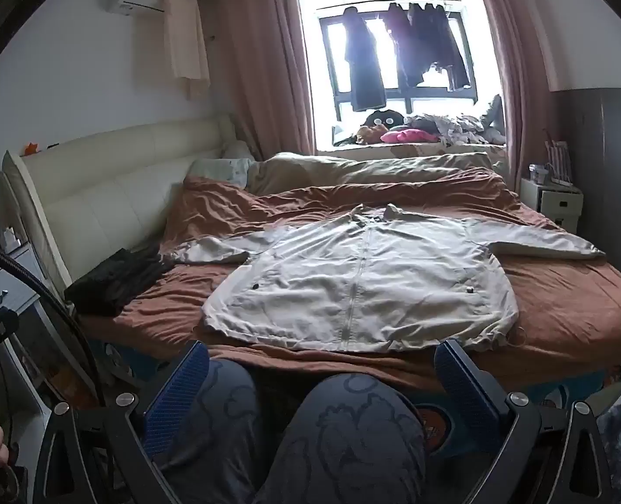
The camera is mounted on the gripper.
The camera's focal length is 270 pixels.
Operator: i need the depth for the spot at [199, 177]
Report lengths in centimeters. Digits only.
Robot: 149.5
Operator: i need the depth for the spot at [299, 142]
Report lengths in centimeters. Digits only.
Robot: 193.9
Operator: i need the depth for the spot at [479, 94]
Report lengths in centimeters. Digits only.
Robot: 209.1
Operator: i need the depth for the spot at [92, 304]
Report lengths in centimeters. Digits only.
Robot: 57.1
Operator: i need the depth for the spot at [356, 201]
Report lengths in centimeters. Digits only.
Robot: 120.0
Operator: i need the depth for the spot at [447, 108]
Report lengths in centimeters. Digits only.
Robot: 229.1
